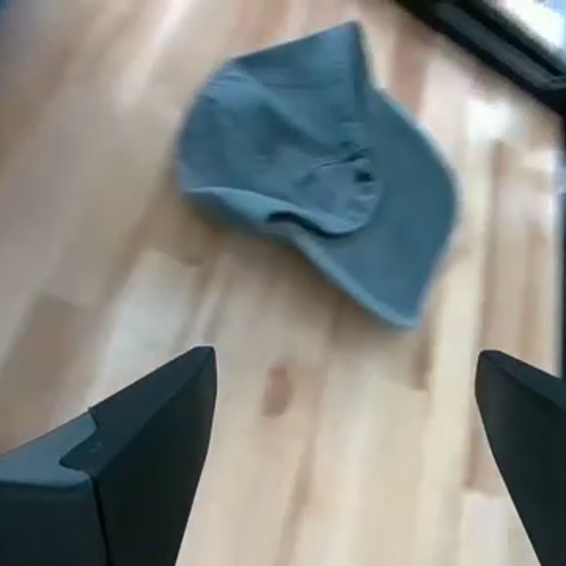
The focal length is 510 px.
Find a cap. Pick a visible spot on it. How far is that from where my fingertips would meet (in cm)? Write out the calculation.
Where the fingertips would meet: pixel (357, 377), depth ≈ 11.0 cm
Cap: pixel (323, 165), depth ≈ 39.0 cm
Ahead = object depth - fingertip depth = 39.0 - 11.0 = 28.0 cm
Right of the fingertips ≈ 0.0 cm
Down from the fingertips ≈ -11.3 cm
Total distance = √(ahead² + right² + down²) = √(28.0² + 0.0² + (-11.3)²) = 30.2 cm
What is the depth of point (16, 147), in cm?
30.1
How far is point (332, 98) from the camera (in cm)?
39.2
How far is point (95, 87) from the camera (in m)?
0.337
